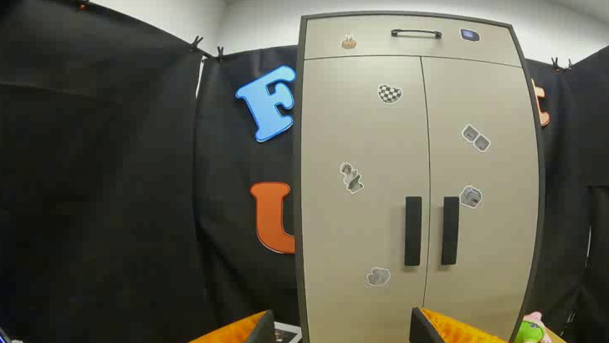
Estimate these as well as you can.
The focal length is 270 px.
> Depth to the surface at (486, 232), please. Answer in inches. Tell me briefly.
Looking through the camera, the surface at (486, 232) is about 16.6 in away.
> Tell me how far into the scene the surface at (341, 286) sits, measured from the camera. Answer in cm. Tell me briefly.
The depth of the surface at (341, 286) is 48.5 cm.
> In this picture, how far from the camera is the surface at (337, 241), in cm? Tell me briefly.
The camera is separated from the surface at (337, 241) by 49.0 cm.
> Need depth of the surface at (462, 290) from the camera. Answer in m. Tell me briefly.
The surface at (462, 290) sits 0.421 m from the camera.
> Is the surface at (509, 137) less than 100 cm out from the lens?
Yes.
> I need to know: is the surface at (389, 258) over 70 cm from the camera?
No.
